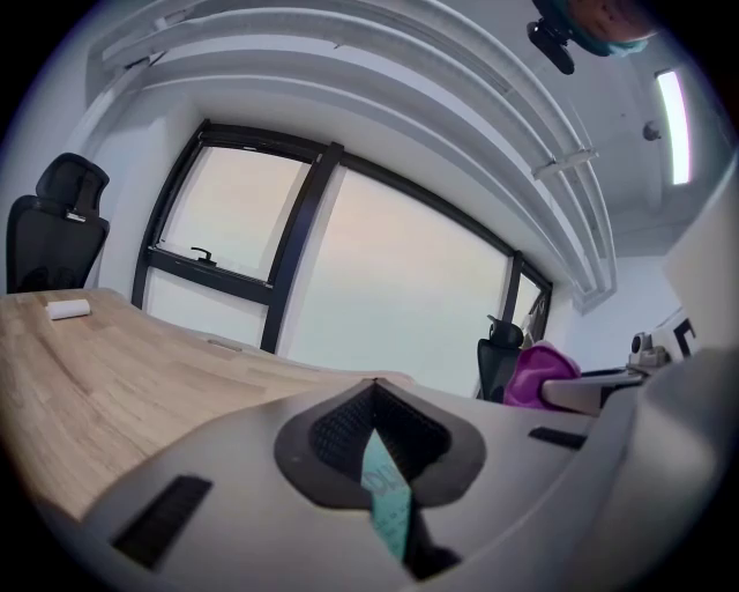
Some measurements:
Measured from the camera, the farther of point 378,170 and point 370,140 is point 378,170.
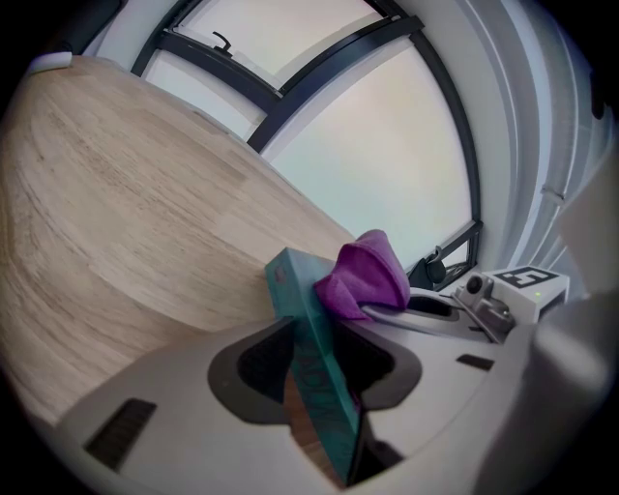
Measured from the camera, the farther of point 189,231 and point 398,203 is point 398,203.
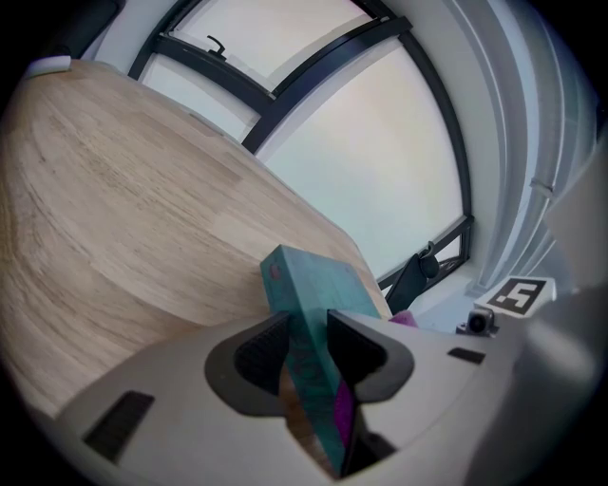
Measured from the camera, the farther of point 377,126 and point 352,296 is point 377,126.
